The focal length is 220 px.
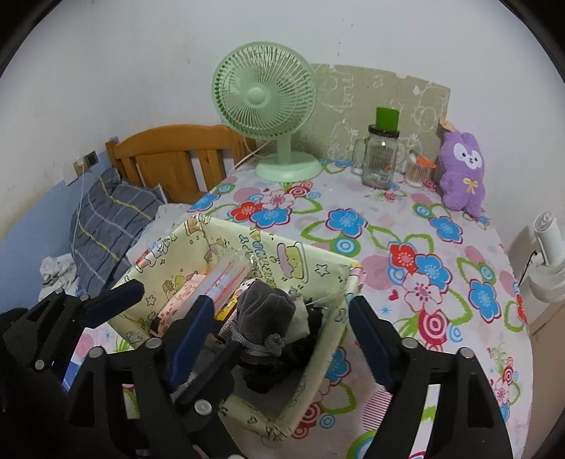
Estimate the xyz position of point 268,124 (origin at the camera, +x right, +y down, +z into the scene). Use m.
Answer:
(-0.024, -0.230, 0.380)

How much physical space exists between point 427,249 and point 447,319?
134 mm

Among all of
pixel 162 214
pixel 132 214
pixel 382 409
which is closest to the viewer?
pixel 382 409

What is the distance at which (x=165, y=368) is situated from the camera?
0.06m

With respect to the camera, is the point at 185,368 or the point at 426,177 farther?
the point at 426,177

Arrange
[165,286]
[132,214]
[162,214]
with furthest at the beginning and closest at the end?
[132,214] → [162,214] → [165,286]

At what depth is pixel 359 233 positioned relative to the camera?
34.9 centimetres

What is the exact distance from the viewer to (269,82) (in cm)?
31.1

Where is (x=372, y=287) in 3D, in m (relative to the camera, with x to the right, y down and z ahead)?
(0.123, 0.061, 0.268)

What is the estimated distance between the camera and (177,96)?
0.60m

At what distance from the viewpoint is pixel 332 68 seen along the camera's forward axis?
41.8 cm

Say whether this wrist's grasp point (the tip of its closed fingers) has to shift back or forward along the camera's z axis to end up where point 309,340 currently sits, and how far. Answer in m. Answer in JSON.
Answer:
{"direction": "forward", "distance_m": 0.047}

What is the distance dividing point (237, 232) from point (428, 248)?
1.029 ft

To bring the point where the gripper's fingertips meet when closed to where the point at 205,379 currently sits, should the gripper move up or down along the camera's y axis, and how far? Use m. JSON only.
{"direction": "down", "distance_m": 0.023}

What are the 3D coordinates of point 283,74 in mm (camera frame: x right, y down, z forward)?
(4, -295, 300)

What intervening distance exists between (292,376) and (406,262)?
234 mm

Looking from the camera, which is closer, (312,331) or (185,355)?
(185,355)

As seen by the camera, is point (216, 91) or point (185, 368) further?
point (216, 91)

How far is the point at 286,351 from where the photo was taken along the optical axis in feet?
0.51

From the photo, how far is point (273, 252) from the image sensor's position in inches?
8.37

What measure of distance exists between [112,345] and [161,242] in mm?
179

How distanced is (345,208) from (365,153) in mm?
145

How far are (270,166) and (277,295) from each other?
0.45 metres

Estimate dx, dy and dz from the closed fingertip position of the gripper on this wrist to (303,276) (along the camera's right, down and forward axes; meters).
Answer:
(0.021, -0.003, 0.081)

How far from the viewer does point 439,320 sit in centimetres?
21.6

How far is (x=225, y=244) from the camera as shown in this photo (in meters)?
0.24

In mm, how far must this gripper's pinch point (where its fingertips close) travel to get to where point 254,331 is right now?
26
